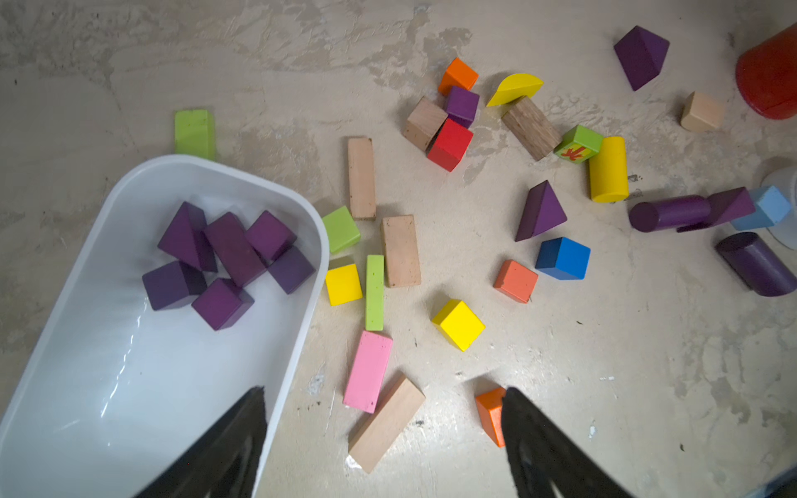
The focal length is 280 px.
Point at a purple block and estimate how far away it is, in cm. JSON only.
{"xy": [184, 242], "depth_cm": 22.8}
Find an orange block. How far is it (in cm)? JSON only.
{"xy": [516, 281], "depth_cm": 26.1}
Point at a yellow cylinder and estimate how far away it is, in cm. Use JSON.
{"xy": [607, 163], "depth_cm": 27.6}
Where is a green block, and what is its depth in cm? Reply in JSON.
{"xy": [195, 127], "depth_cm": 25.6}
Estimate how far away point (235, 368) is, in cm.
24.4
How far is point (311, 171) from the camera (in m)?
0.273
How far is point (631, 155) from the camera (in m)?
0.305
